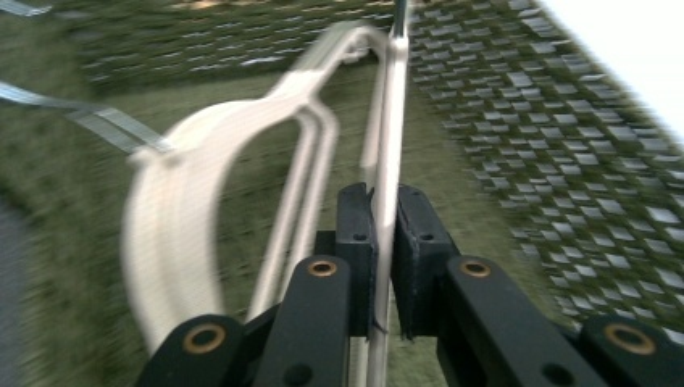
Operator: Could you tell me how far apart the surface at (246, 115) and the surface at (281, 282) really are? Say it as you would aloud.
Robot: Four inches.
Operator: Which is the more faraway one, the surface at (45, 366) or the surface at (281, 282)?
Robot: The surface at (281, 282).
Operator: The surface at (520, 71) — depth? Say it as you would aloud.
Robot: Eight inches.
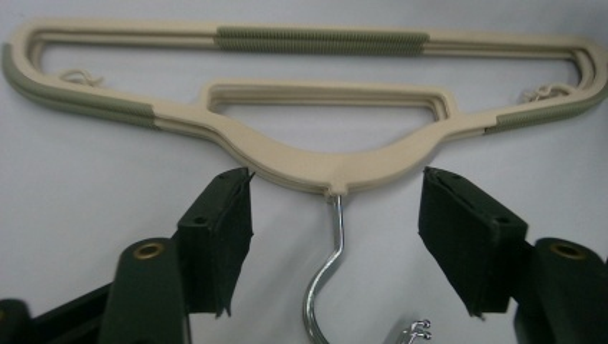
Operator: Could you tell me how far apart the surface at (185, 252) and the metal hook at (316, 275) really are? Say it as you would aloud.
Robot: Four inches.
Operator: Which is the more faraway one, the metal hook at (316, 275) or the surface at (185, 252)?
Robot: The metal hook at (316, 275).
Operator: The surface at (23, 248) — depth? Say it as you would aloud.
Robot: Six inches.
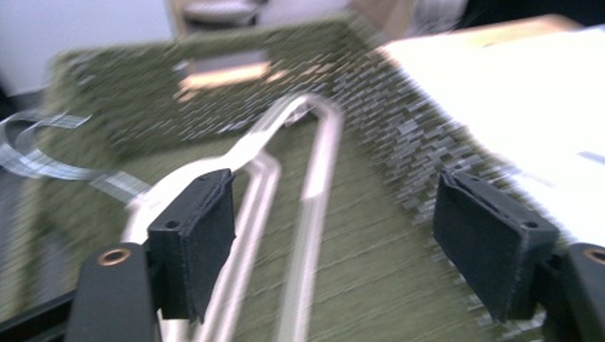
Operator: Could you tell me how far apart the surface at (404, 260) and the surface at (281, 71) really are? Say it as you would aloud.
Robot: Nine inches.
Operator: Which is the more faraway one, the surface at (404, 260) or the surface at (169, 33)?
Robot: The surface at (169, 33).
Operator: The surface at (467, 13) — depth? Say it as you would aloud.
Robot: Fifty-seven inches.
